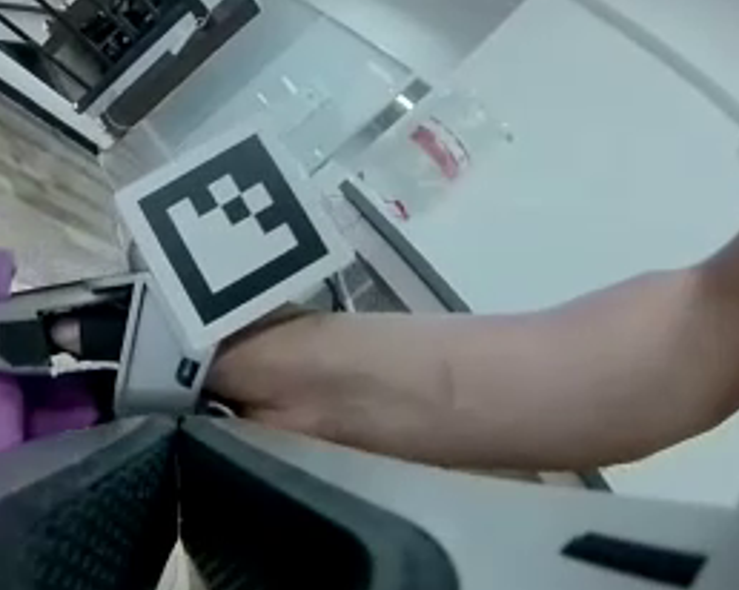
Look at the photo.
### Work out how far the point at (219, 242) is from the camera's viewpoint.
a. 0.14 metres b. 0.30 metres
a

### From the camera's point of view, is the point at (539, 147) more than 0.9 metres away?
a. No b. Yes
b

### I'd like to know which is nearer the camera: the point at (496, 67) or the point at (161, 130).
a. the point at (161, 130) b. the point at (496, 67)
b

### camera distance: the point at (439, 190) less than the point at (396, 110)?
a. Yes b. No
a

